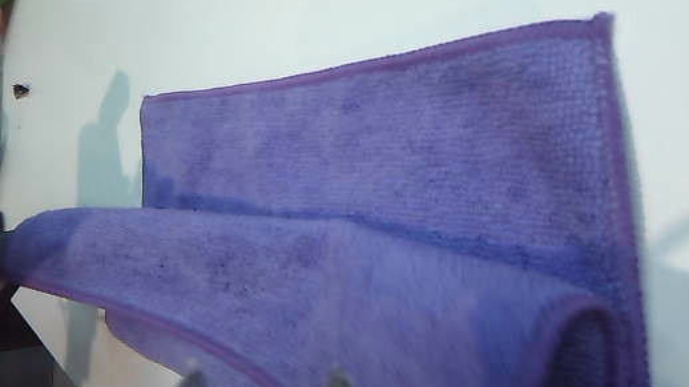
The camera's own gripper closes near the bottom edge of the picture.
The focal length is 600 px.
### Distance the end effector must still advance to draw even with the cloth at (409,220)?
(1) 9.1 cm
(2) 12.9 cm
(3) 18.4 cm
(1)

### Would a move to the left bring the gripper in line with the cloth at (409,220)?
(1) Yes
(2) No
(2)

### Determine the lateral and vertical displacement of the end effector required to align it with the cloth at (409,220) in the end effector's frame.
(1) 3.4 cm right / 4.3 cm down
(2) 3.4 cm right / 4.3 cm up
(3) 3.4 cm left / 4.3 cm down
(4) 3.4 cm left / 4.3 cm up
(1)

